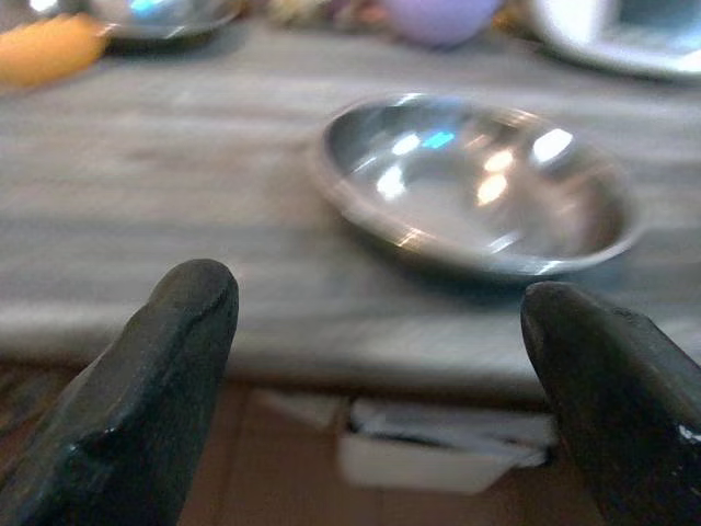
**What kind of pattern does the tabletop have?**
Streaky grey wood-grain bands

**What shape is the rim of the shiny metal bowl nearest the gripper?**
Round, looking oval from here

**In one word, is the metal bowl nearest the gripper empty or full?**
Empty

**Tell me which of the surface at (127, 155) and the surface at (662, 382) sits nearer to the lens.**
surface at (662, 382)

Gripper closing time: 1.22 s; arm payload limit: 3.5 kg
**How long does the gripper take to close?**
The gripper takes 1.22 s to close.

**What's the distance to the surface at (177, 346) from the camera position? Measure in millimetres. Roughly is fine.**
67

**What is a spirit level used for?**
A spirit level is used to check whether a surface is perfectly horizontal or vertical.

